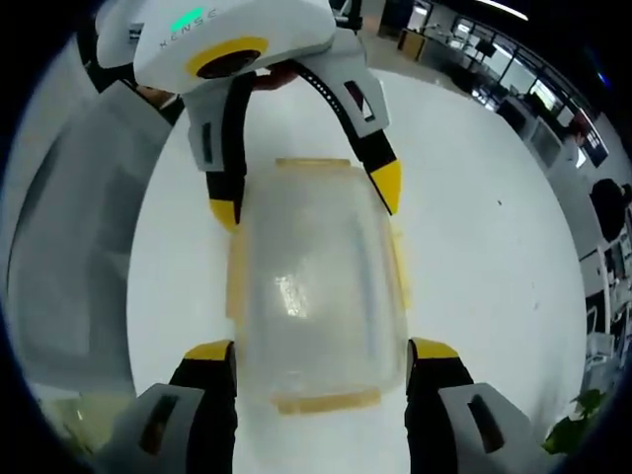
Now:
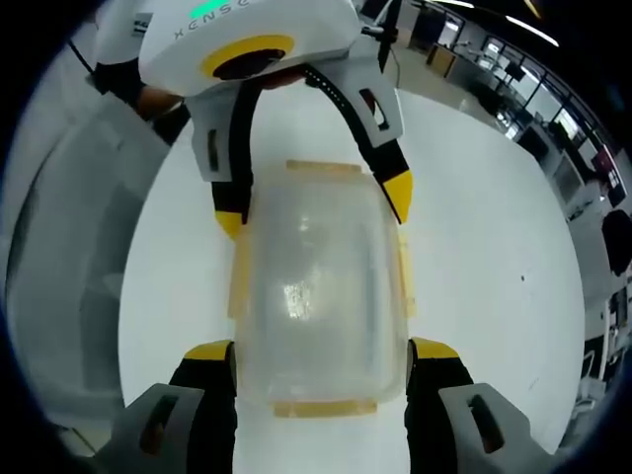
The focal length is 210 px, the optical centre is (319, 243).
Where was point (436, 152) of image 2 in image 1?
[402, 110]
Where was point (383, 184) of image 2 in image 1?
moved
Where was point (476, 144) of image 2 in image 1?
[440, 105]
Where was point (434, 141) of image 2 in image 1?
[400, 103]
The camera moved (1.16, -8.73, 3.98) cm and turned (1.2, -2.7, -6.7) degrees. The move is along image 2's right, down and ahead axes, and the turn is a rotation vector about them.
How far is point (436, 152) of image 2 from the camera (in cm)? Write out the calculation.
Same point in image 1: (402, 110)
Lens distortion: too large to triangulate
Estimated depth ≈ 30.8 cm
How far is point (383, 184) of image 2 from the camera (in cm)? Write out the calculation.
Same point in image 1: it moved, so can't triangulate
Estimated depth ≈ 12.2 cm
